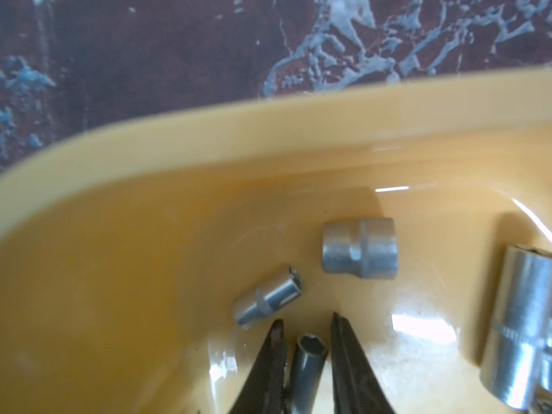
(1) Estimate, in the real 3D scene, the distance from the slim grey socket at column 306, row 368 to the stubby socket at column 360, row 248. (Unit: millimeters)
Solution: 43 mm
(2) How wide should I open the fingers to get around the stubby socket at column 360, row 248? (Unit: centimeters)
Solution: 2.4 cm
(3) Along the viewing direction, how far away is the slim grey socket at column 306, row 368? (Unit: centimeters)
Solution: 8.6 cm
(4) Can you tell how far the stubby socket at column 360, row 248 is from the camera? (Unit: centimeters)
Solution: 8.1 cm
